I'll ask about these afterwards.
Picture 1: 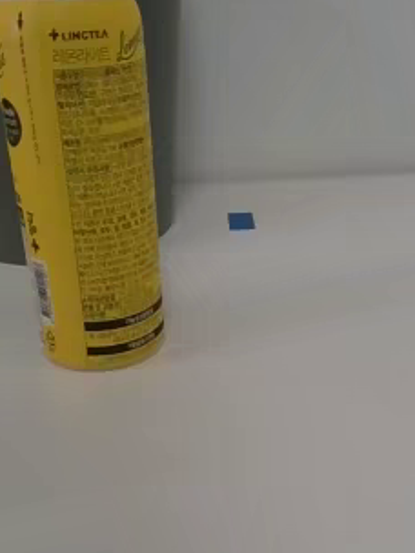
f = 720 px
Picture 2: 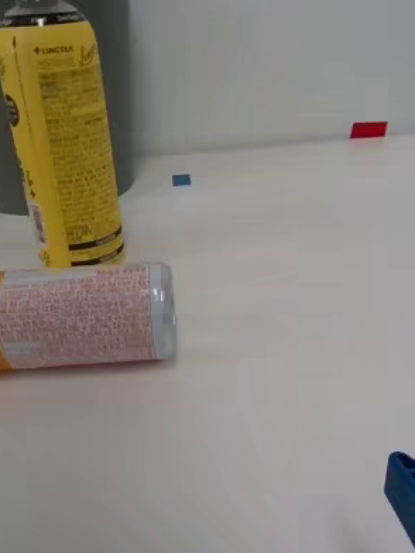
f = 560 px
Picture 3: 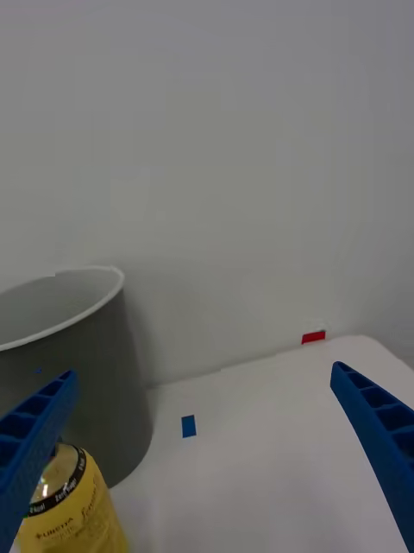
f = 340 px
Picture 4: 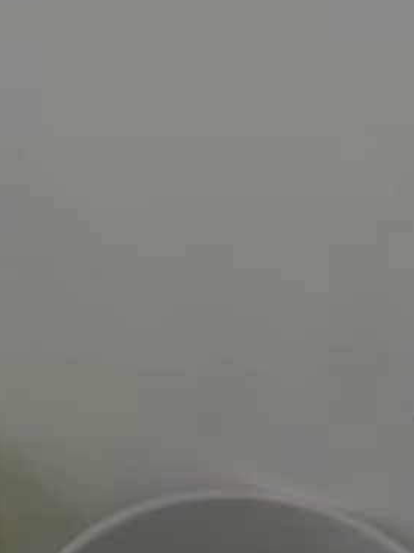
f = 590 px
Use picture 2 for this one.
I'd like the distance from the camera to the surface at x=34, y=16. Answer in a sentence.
From the lens, the surface at x=34, y=16 is about 324 mm away.
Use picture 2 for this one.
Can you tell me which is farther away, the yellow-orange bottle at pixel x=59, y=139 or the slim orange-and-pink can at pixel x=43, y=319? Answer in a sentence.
Between the yellow-orange bottle at pixel x=59, y=139 and the slim orange-and-pink can at pixel x=43, y=319, the greater distance from the camera belongs to the yellow-orange bottle.
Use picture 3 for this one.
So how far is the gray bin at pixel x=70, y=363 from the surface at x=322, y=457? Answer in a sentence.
The estimated distance from the surface at x=322, y=457 to the gray bin at pixel x=70, y=363 is 299 mm.
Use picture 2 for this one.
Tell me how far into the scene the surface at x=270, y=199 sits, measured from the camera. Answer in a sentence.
The z-distance from the camera to the surface at x=270, y=199 is 523 mm.
